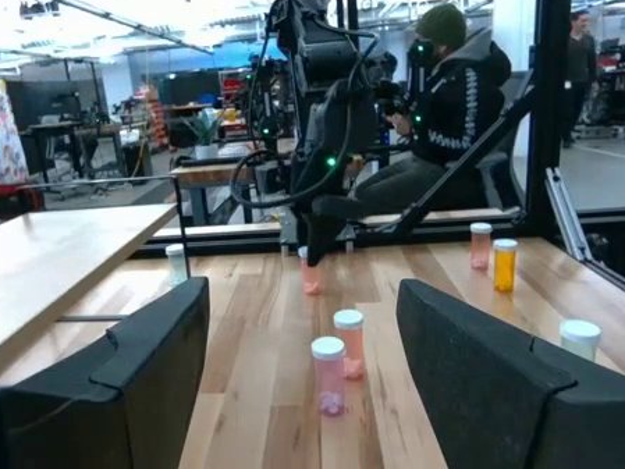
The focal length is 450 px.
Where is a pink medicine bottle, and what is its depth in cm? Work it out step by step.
Pixel: (329, 350)
Endpoints: (328, 337), (328, 415)
Apparent size = 415 - 337 = 78 px
Real size ≈ 6.7 cm
Distance from the camera = focal length · real size / apparent size = 450 · 6.7 / 78 = 38.7 cm
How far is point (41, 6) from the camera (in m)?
4.241
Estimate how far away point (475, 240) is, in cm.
62.8
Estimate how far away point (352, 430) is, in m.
0.354
